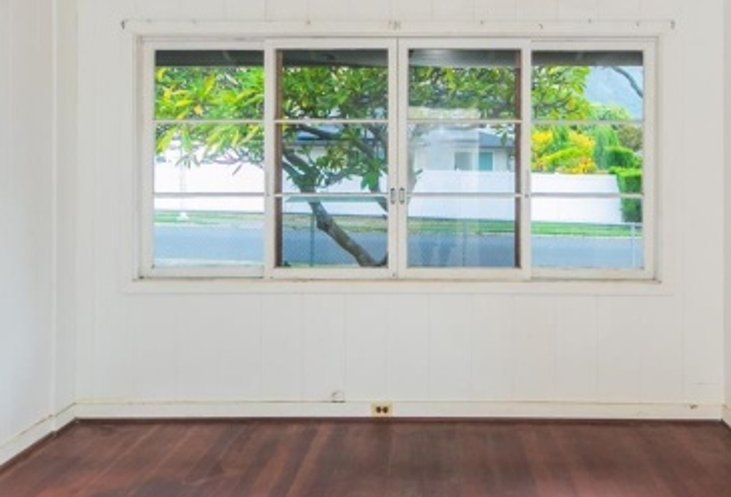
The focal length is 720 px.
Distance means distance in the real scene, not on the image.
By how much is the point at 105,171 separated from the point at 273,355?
1429 mm

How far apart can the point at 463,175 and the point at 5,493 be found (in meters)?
2.68

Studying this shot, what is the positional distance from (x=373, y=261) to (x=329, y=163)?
24.7 inches

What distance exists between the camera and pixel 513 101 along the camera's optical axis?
4.08 metres

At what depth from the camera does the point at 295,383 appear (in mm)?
4275

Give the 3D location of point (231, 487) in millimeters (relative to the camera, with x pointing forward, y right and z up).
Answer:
(3433, -573, -1026)

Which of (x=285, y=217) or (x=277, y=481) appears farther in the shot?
(x=285, y=217)

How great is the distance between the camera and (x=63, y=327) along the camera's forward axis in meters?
4.24

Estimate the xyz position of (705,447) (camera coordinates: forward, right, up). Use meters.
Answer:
(3.72, 1.74, -0.99)

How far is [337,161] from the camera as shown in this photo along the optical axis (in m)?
4.22

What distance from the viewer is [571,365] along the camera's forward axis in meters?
4.12

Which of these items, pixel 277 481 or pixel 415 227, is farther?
pixel 415 227

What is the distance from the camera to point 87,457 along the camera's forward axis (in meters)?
3.86

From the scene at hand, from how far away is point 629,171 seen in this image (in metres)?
4.07

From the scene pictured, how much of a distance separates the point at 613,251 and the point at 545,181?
570 millimetres

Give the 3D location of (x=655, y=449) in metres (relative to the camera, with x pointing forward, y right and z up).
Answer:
(3.71, 1.48, -0.99)

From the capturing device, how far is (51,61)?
155 inches

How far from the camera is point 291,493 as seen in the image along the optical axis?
3352mm

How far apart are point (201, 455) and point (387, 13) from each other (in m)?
2.52

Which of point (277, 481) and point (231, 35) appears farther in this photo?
point (231, 35)

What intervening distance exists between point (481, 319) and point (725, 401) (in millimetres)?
1417
